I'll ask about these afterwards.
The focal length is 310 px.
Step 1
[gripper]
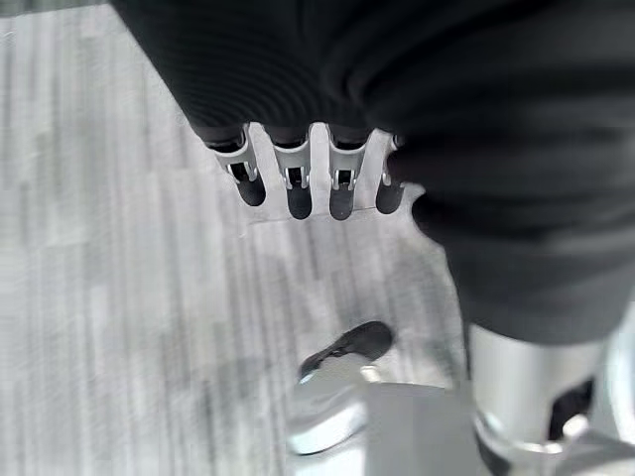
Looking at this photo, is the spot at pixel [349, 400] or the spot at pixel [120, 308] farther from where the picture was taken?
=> spot at pixel [120, 308]
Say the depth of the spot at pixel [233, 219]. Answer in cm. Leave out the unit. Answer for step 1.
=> 61.4
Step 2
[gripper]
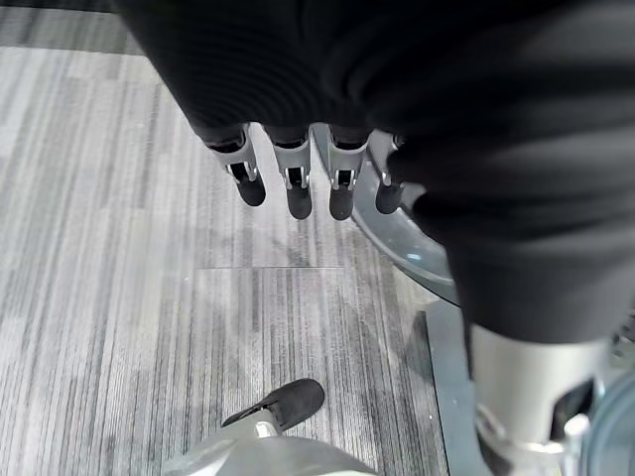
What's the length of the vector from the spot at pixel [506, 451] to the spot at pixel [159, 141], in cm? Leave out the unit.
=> 81.4
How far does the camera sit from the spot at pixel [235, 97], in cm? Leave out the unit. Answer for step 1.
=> 7.8
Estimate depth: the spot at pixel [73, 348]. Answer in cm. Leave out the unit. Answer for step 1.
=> 56.4
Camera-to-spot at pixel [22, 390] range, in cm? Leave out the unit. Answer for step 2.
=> 50.3
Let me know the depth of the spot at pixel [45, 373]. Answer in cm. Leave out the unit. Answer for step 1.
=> 55.5
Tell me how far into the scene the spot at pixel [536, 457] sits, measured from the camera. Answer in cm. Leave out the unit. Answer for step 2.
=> 8.9
